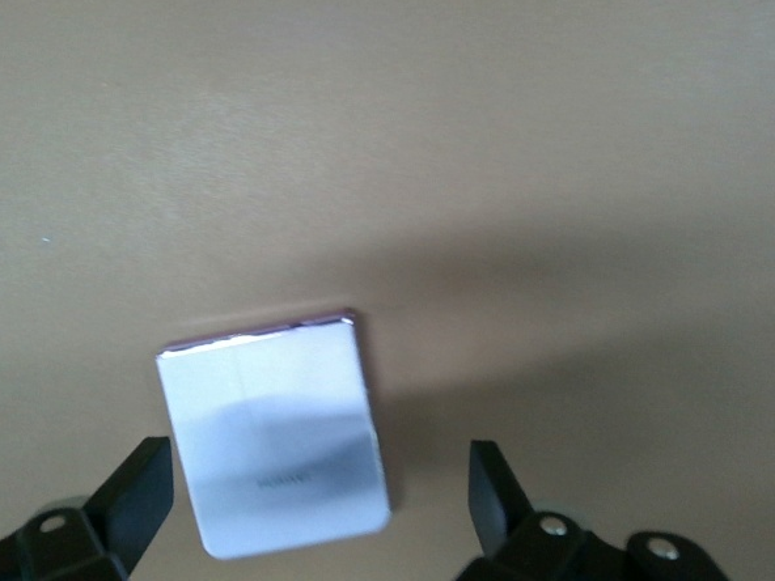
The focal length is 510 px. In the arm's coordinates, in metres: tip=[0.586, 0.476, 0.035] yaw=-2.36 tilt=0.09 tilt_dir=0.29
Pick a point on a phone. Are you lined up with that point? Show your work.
Phone: pixel (270, 407)
Going straight down, the gripper lands at: (334, 425)
Gap right in the picture ≈ -0.023 m
Gap up in the picture ≈ 0.007 m
Picture right, in the arm's axes = (cos(yaw), sin(yaw)) = (cos(-2.36), sin(-2.36)) = (-0.710, -0.704)
Picture up, in the arm's axes = (-sin(yaw), cos(yaw)) = (0.704, -0.710)
Move = gap right · picture right + gap up · picture up = -0.023 · (-0.710, -0.704) + 0.007 · (0.704, -0.710) = (0.021, 0.011) m
Goal = tip + move = (0.586, 0.476) + (0.021, 0.011) = (0.607, 0.487) m
Length of the move = √(0.021² + 0.011²) = 0.024 m
Lined up (within 0.02 m)? 0.024 ≥ 0.02, so no
